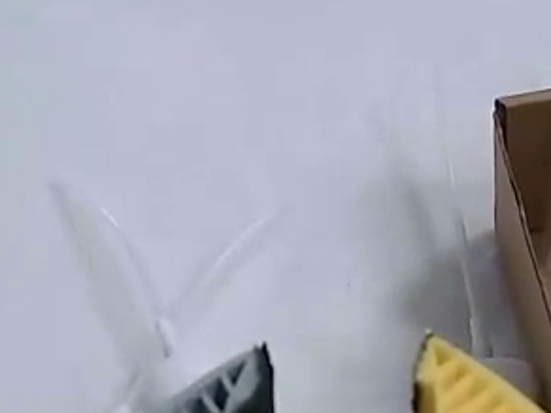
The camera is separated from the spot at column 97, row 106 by 33.1 cm.
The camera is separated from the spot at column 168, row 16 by 36.4 cm.
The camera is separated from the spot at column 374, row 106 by 30.6 cm.
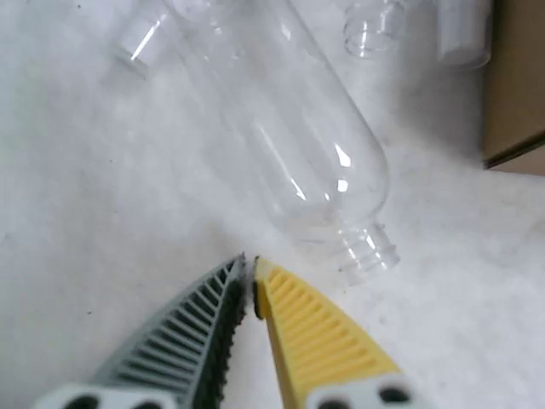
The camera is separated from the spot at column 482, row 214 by 14.0 cm.
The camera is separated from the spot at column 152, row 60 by 15.8 cm.
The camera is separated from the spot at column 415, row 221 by 14.1 cm.
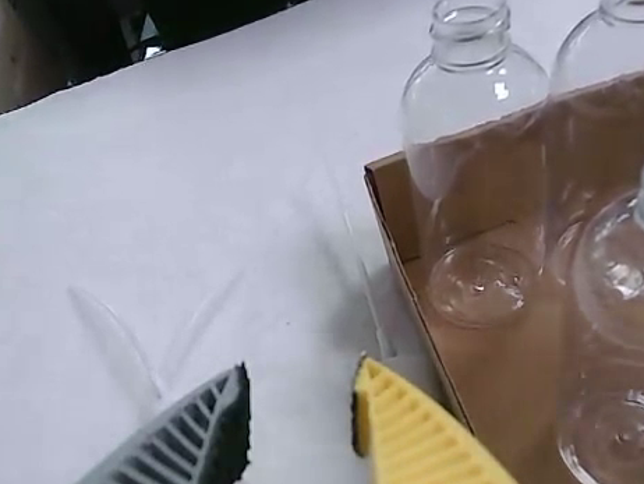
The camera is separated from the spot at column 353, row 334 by 24.2 cm.
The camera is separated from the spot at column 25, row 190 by 36.2 cm.
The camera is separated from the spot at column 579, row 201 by 22.0 cm.
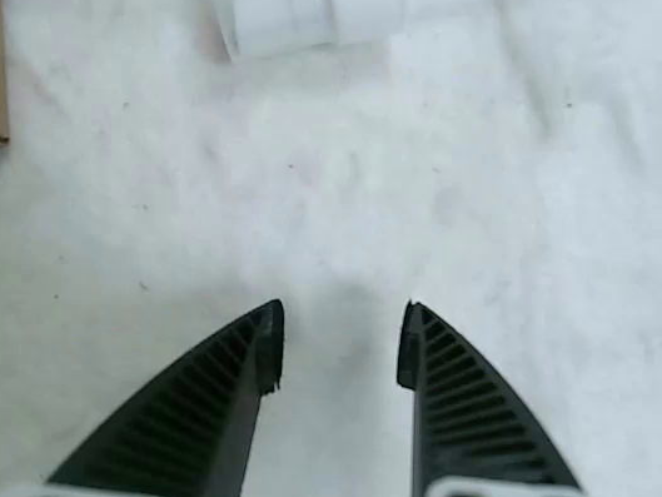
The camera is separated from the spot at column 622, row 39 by 18.3 cm.
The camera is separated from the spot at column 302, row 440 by 16.6 cm.
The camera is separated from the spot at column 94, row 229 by 15.8 cm.
